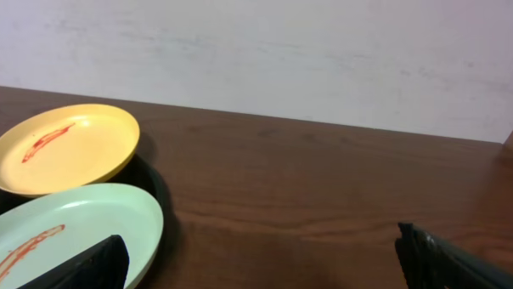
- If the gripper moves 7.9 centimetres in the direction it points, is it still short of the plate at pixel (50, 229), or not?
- yep
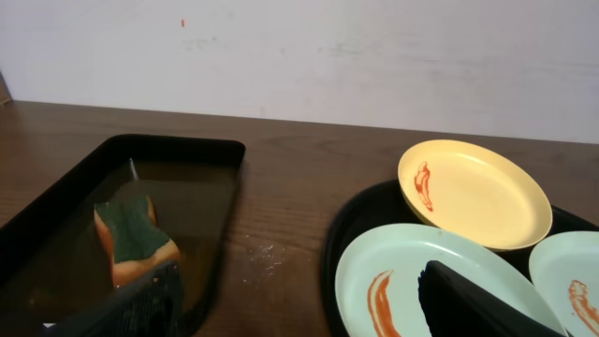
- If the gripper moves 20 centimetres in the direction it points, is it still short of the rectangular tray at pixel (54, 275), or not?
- nope
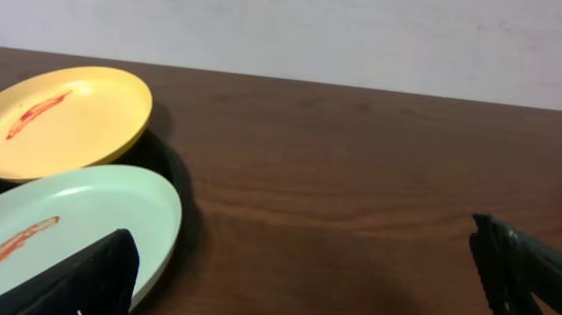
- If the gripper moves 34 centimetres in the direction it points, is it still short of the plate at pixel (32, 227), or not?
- nope
